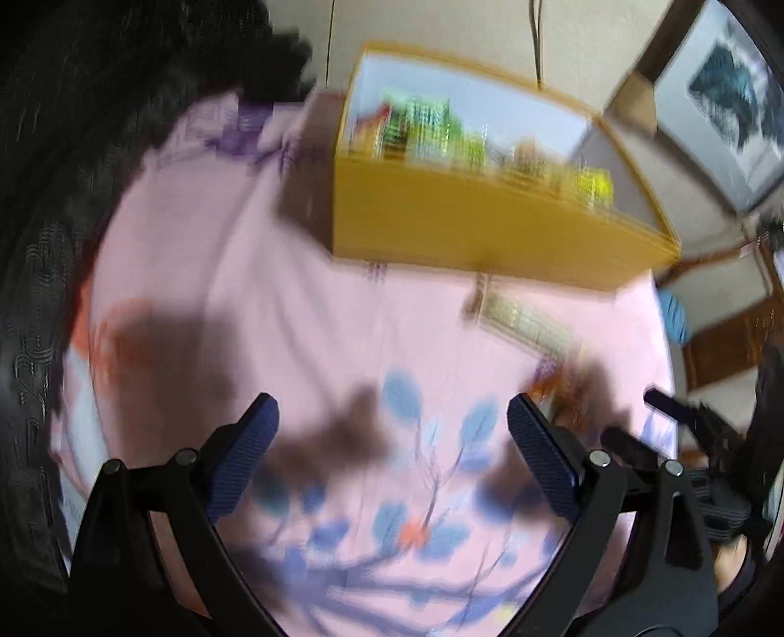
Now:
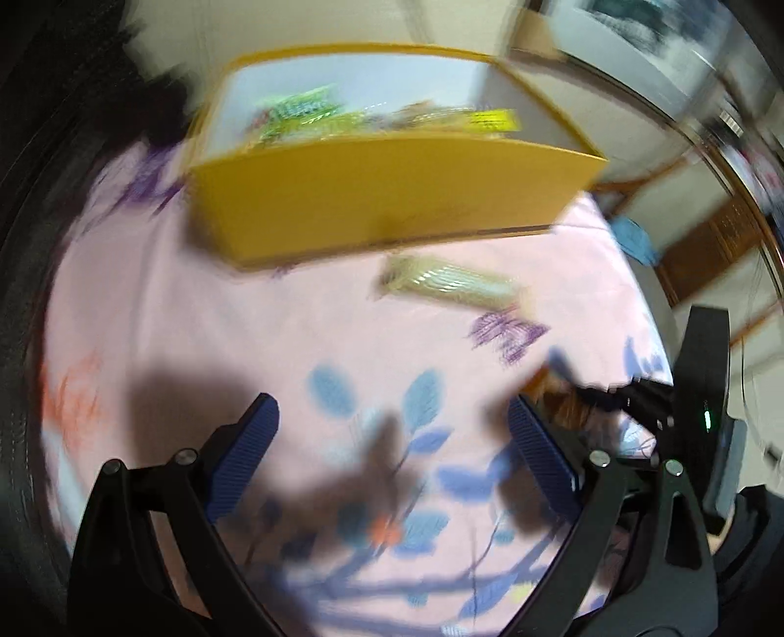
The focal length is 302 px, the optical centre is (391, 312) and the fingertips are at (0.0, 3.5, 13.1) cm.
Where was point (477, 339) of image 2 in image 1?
[533, 381]
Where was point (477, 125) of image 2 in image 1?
[580, 187]
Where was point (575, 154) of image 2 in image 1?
[655, 237]
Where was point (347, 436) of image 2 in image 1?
[406, 442]
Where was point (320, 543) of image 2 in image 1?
[351, 534]
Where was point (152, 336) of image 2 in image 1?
[226, 296]
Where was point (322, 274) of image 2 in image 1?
[416, 286]
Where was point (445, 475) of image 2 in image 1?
[479, 495]
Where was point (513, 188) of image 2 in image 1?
[600, 257]
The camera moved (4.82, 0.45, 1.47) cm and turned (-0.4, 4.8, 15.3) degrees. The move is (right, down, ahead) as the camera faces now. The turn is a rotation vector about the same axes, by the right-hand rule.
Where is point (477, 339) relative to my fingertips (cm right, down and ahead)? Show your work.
Match in image 1: (533, 381)
Lens distortion: too large to triangulate
Estimated depth ≈ 23.5 cm
Right of the camera ≈ 6.9 cm
Down from the camera ≈ 2.2 cm
Offset = (right, down, depth) - fingertips = (6.9, 2.2, 23.5) - (0.0, 3.5, 13.1) = (6.9, -1.3, 10.4) cm
Between the fingers? no
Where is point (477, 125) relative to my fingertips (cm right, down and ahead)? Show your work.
Match in image 1: (580, 187)
Lens distortion: too large to triangulate
Estimated depth ≈ 24.4 cm
Right of the camera ≈ 8.4 cm
Down from the camera ≈ -18.1 cm
Offset = (right, down, depth) - fingertips = (8.4, -18.1, 24.4) - (0.0, 3.5, 13.1) = (8.4, -21.6, 11.3) cm
Between the fingers? no
